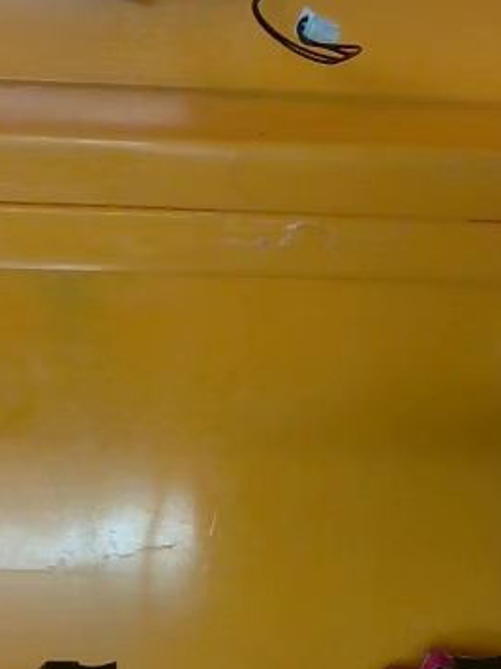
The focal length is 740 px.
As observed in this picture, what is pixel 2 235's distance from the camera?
16.4 cm

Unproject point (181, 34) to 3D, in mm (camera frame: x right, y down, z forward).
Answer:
(-19, -84, 207)

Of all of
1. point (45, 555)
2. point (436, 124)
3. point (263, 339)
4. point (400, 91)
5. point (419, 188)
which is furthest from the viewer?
point (45, 555)

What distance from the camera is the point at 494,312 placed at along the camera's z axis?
23.4 centimetres

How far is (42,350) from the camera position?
0.807 ft

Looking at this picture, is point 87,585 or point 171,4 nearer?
point 171,4

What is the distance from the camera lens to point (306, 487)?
26.2 cm

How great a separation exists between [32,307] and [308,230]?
0.379 ft

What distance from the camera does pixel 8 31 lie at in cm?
20.9

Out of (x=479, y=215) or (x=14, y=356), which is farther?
(x=14, y=356)

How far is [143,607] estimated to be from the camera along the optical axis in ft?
0.937

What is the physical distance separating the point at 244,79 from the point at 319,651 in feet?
0.707

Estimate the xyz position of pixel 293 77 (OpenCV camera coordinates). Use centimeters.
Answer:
(1.2, -7.3, 21.0)

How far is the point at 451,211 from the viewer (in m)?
0.157

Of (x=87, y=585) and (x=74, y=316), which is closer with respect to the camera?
(x=74, y=316)

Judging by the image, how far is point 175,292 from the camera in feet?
0.773

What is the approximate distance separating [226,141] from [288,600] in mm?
190

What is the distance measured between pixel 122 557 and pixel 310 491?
7.5cm

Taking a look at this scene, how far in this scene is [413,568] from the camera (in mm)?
273

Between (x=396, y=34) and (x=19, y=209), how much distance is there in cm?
11.5

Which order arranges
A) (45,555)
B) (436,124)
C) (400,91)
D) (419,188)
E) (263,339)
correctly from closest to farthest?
(419,188) < (436,124) < (400,91) < (263,339) < (45,555)

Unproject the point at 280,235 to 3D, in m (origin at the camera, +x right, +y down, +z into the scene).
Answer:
(0.007, -0.021, 0.161)

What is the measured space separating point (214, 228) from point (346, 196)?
0.096 feet
